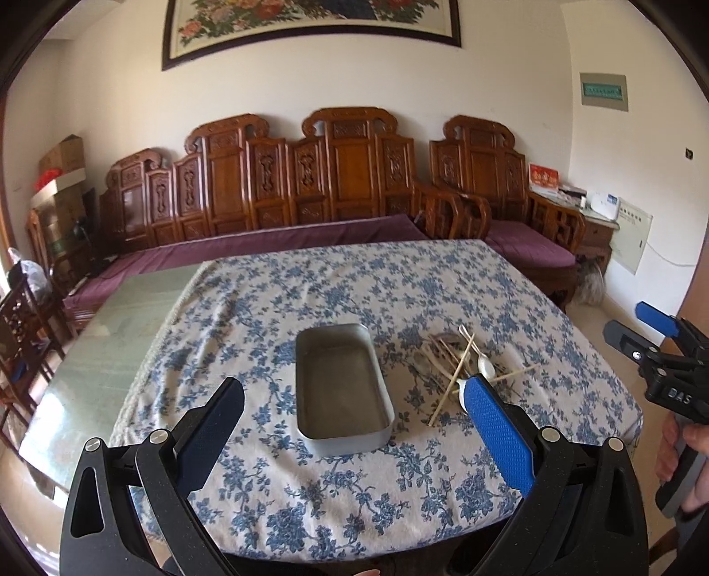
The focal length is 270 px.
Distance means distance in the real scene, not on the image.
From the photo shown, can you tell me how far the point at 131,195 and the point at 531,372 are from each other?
2100mm

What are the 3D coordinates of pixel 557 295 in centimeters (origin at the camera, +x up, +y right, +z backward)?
(3.5, 110.6, -118.2)

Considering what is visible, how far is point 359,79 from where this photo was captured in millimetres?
1143

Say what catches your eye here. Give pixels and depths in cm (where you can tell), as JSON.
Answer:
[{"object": "blue-flowered tablecloth", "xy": [355, 293], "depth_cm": 64.2}, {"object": "grey metal tray", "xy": [344, 386], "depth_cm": 41.8}, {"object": "carved wooden sofa", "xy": [310, 186], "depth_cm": 136.5}, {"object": "bare green glass strip", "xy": [111, 337]}]

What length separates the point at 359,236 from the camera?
1217mm

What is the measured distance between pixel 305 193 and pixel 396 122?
2.123 ft

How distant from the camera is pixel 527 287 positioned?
65.0cm

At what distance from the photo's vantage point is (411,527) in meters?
0.23

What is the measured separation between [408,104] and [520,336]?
141.4cm

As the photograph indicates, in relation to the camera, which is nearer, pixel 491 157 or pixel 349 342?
pixel 349 342

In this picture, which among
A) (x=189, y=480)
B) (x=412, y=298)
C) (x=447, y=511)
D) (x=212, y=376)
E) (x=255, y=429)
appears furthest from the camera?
(x=412, y=298)

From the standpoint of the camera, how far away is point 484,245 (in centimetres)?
88.1

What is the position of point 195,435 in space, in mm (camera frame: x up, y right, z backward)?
(-45, -53, -72)

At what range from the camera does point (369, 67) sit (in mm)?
1106

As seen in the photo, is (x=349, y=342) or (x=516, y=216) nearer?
(x=349, y=342)

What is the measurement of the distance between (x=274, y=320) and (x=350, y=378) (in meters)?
0.23

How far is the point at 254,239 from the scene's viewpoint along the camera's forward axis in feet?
4.18

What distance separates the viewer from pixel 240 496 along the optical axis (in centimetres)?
26.1
